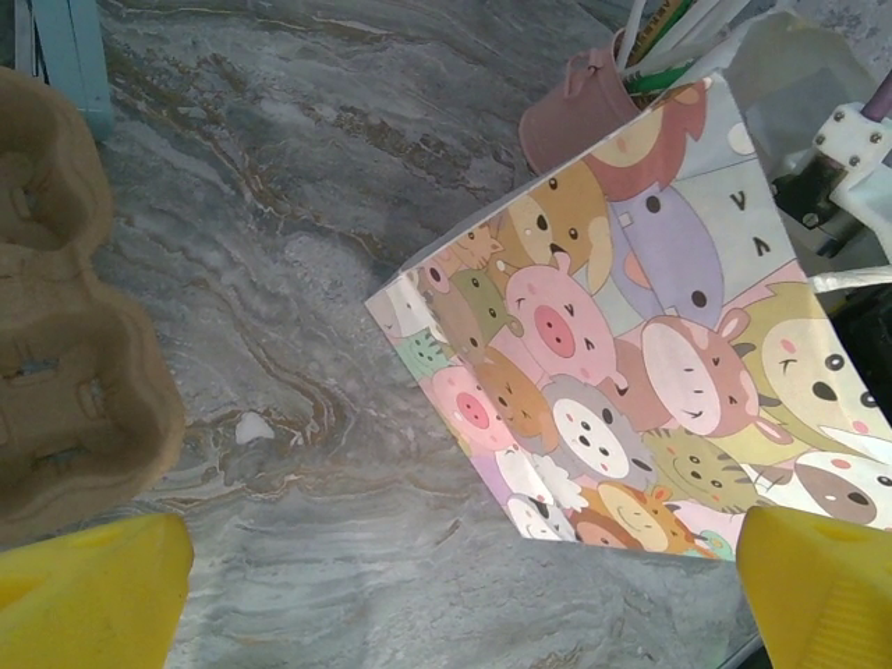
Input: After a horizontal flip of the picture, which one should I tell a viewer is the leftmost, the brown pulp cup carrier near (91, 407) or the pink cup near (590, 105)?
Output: the pink cup
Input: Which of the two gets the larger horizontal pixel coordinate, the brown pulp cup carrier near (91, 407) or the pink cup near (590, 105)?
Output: the pink cup
